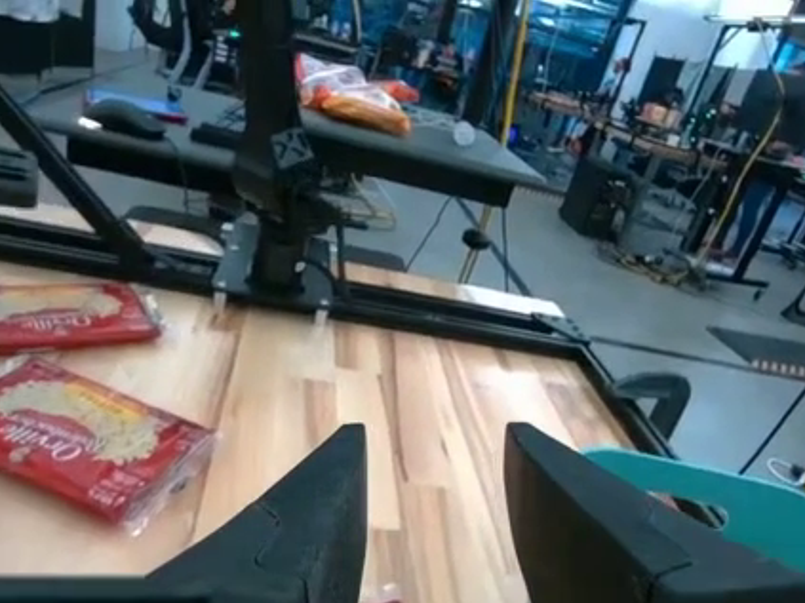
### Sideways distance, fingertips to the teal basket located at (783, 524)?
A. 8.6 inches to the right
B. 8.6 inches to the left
A.

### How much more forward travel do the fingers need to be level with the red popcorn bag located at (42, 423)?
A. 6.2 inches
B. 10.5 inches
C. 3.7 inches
B.

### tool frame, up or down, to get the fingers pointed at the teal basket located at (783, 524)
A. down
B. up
A.

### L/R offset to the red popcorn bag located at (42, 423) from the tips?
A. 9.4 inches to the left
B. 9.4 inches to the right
A.

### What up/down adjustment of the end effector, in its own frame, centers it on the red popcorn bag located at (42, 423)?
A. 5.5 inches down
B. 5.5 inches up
A.

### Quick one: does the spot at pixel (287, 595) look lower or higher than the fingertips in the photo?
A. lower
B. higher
A.

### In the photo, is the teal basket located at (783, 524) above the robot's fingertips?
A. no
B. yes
A.

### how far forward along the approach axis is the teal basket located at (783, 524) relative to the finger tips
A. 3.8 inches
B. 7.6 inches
B.

